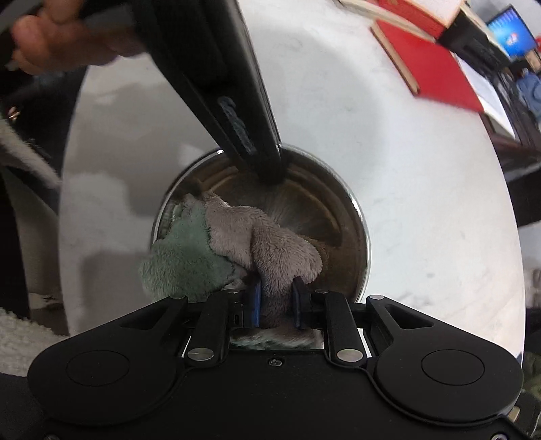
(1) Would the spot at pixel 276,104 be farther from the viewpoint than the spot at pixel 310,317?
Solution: Yes
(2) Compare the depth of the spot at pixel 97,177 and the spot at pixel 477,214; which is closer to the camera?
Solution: spot at pixel 97,177
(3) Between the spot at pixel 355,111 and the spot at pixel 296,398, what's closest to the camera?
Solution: spot at pixel 296,398
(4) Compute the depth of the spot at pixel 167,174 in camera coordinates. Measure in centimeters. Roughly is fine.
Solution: 19
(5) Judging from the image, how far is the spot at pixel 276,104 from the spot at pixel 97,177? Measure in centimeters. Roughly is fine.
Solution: 18
